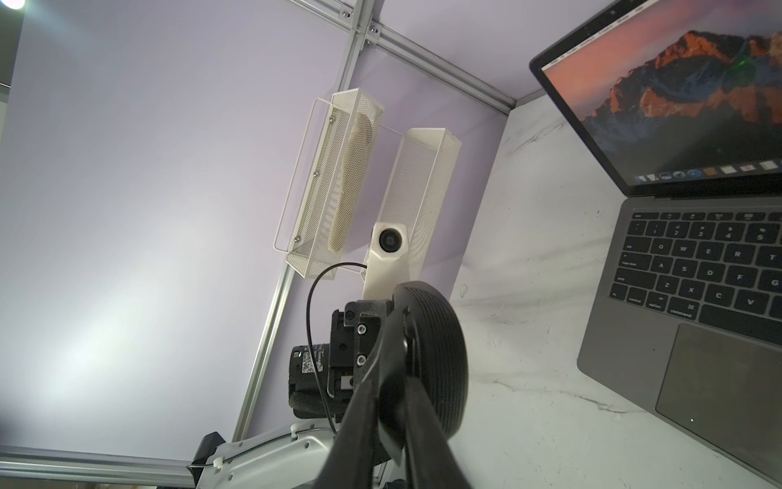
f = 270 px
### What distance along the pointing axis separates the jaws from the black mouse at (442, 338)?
17 millimeters

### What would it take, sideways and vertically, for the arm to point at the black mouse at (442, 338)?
21 millimeters right, 7 millimeters up

